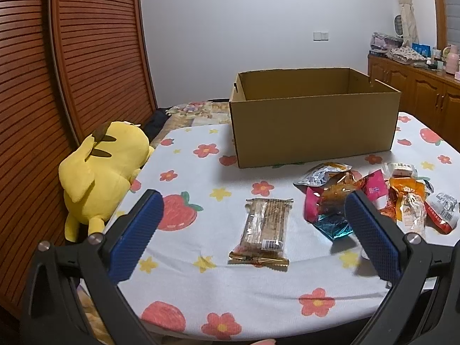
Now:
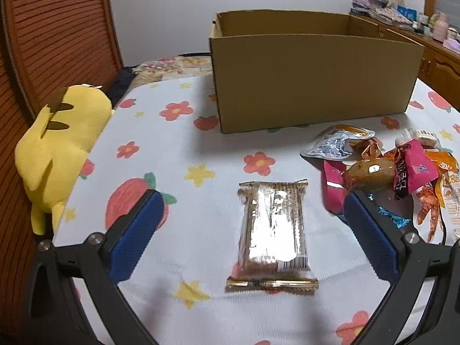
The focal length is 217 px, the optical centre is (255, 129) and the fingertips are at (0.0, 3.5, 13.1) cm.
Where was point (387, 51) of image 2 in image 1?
[370, 103]
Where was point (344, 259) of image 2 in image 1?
[312, 251]
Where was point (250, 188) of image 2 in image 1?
[252, 203]
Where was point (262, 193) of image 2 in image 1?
[259, 205]
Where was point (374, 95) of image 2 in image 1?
[358, 138]
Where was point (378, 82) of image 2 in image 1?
[360, 127]
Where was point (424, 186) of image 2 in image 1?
[387, 204]
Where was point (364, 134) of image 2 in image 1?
[343, 168]
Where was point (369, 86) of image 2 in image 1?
[351, 131]
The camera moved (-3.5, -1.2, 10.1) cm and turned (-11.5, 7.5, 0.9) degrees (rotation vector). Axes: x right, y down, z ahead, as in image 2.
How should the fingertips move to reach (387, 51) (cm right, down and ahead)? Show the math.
In image 1: (370, 103)
Lens distortion: too large to triangulate
Depth by eye: about 22.8 cm
Right of the camera: about 17.0 cm
Down from the camera: about -10.0 cm
Offset = (right, down, depth) - fingertips = (17.0, -10.0, 22.8) - (0.0, 3.5, 13.1) = (17.0, -13.5, 9.7) cm
Between the fingers? no
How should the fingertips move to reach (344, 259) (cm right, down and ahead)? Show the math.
In image 1: (312, 251)
Lens distortion: too large to triangulate
Depth by eye: about 14.0 cm
Right of the camera: about 7.1 cm
Down from the camera: about 10.4 cm
Offset = (right, down, depth) - fingertips = (7.1, 10.4, 14.0) - (0.0, 3.5, 13.1) = (7.1, 6.9, 0.9) cm
Between the fingers? no
